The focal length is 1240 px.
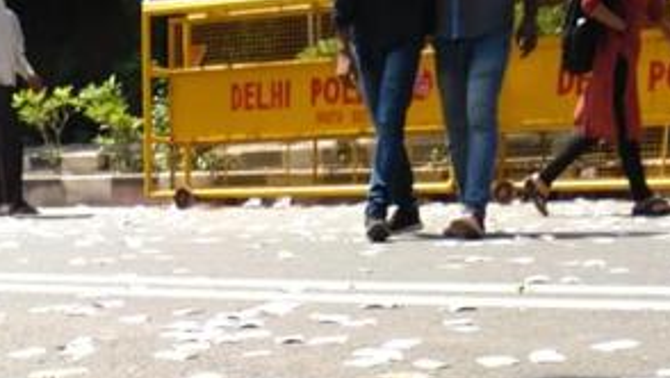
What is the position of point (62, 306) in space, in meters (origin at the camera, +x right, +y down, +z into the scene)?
(-1.09, 0.47, 4.93)

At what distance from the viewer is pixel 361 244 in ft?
20.4

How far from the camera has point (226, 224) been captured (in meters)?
7.74

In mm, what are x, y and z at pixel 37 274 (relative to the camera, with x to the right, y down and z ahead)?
(-1404, 404, 5782)

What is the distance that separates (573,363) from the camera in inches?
145

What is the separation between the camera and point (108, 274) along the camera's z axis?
5685 millimetres

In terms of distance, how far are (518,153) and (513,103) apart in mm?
682

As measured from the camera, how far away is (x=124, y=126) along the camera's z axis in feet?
34.9

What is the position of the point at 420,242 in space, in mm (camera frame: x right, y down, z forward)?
(415, 262, 6137)

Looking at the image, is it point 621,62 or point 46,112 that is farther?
point 46,112

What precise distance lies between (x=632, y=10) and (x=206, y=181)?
12.8 feet

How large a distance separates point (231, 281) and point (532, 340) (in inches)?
68.1

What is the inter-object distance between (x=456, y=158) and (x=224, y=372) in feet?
9.87

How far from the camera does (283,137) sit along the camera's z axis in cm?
887

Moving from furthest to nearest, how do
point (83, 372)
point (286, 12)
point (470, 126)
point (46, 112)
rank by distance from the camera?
point (46, 112)
point (286, 12)
point (470, 126)
point (83, 372)

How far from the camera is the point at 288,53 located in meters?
9.28

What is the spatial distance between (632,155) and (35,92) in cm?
671

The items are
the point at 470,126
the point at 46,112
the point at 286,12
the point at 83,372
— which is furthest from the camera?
the point at 46,112

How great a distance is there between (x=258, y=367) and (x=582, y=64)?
3542 millimetres

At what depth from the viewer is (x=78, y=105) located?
36.7 ft

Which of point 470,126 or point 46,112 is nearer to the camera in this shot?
point 470,126

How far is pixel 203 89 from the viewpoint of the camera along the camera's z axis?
9082mm

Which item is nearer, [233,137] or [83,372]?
[83,372]
